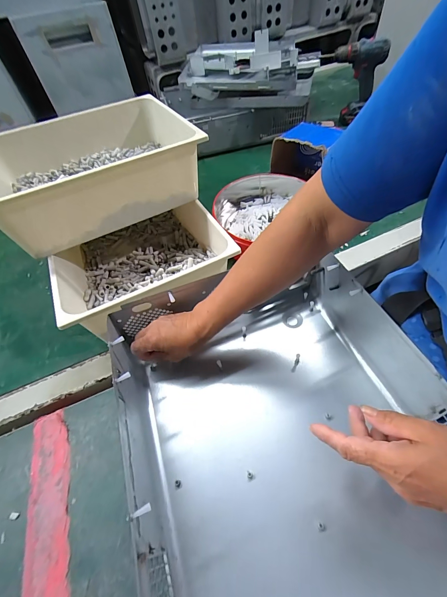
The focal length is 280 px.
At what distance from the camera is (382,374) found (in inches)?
15.00

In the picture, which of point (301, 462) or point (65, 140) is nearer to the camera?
point (301, 462)

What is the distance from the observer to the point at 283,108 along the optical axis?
2.596 feet

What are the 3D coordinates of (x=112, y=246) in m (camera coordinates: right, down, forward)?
(-0.244, -0.116, 0.626)

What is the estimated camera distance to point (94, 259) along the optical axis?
60.3 centimetres

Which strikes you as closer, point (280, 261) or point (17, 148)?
point (280, 261)

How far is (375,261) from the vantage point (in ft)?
1.79

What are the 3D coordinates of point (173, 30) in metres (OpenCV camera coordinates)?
(-0.163, -0.878, 0.902)

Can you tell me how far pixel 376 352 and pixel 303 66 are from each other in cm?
92.8

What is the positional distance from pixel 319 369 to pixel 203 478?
213 mm

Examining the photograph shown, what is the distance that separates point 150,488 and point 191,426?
8.1 centimetres

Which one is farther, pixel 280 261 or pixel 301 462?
pixel 301 462

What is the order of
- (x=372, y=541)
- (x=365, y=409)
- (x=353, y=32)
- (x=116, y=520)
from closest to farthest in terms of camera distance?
(x=365, y=409) → (x=372, y=541) → (x=116, y=520) → (x=353, y=32)

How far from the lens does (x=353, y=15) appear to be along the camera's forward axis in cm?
127.4

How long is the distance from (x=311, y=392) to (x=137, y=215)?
40.0cm

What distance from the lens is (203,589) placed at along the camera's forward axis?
0.29m

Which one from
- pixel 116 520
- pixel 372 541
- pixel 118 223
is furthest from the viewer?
pixel 118 223

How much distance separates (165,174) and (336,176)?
305 millimetres

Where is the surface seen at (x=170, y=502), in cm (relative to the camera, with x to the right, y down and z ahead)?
(-6.1, 23.6, 33.3)

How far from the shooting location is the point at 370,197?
0.766ft

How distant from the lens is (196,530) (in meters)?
0.31

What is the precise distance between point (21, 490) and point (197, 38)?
1.33 m

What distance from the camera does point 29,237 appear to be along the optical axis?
43.1 cm
